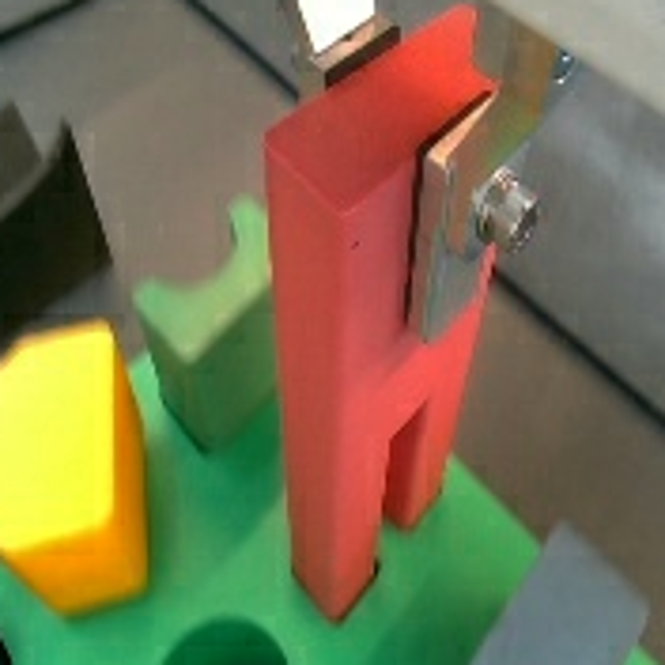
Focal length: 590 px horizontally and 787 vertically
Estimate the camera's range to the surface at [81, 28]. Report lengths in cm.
50.9cm
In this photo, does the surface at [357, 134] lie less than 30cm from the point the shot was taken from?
yes
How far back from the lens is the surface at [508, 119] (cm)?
10.6cm
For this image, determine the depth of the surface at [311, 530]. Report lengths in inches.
7.7in
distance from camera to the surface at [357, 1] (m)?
0.137m
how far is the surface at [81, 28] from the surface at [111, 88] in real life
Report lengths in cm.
7.7cm
